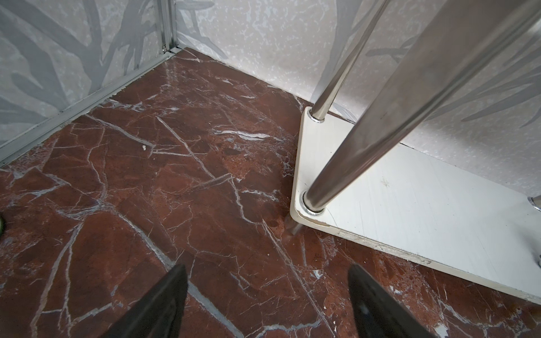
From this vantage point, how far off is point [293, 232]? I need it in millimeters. 256
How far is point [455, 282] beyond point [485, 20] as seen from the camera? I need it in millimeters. 211
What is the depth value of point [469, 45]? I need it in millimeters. 81
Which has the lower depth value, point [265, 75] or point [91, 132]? point [91, 132]
